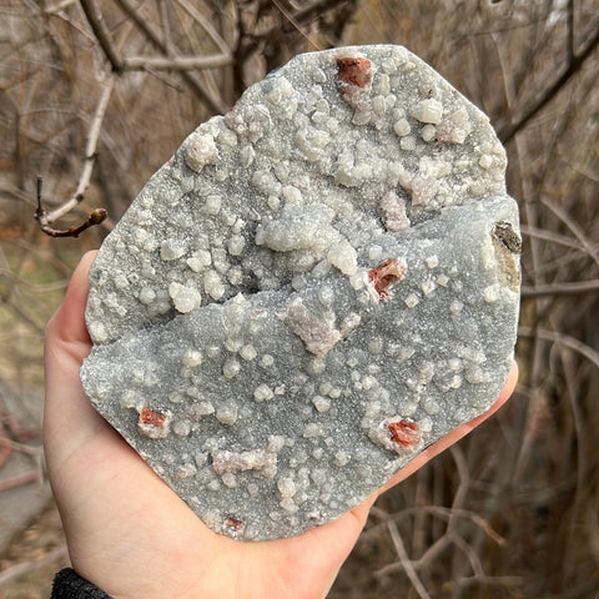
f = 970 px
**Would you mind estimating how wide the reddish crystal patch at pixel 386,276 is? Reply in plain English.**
The reddish crystal patch at pixel 386,276 has a width of 0.7cm.

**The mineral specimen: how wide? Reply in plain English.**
From the image, the width of the mineral specimen is estimated at 11.2cm.

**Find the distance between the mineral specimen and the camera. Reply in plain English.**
The camera is separated from the mineral specimen by 26.6cm.

